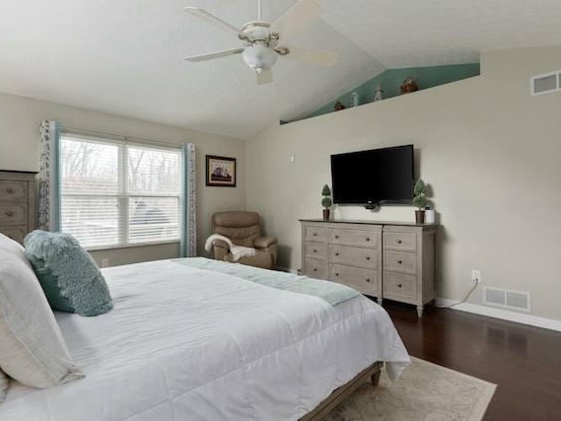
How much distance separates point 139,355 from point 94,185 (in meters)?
3.78

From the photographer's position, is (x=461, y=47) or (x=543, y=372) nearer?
(x=543, y=372)

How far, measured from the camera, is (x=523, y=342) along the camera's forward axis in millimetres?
2726

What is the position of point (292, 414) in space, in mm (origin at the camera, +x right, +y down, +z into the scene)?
(51, 870, 1381)

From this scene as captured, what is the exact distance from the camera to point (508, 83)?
10.6ft

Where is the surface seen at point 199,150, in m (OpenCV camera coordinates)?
(-1.33, -0.99, 5.38)

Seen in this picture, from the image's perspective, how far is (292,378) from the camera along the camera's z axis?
139 cm

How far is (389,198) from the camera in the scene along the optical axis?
4.04 meters

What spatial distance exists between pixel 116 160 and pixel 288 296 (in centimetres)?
372

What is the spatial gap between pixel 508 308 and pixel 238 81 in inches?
158

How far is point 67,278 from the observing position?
1496mm

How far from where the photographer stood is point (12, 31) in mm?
2831

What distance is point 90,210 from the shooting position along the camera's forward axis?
13.9 feet

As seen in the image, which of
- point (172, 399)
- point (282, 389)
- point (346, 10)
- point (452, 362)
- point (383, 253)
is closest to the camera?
point (172, 399)

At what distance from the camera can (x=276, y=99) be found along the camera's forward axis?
480 cm

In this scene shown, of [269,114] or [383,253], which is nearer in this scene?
[383,253]

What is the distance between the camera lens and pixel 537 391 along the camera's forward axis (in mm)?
2008

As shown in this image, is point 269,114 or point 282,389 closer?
point 282,389

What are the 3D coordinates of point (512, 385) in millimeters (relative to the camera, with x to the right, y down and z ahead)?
(1509, 1142, 2079)

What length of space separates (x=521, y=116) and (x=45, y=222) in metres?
5.23

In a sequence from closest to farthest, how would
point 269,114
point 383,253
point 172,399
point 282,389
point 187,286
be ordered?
1. point 172,399
2. point 282,389
3. point 187,286
4. point 383,253
5. point 269,114

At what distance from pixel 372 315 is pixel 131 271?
1746 mm

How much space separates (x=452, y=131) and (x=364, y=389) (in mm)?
2931
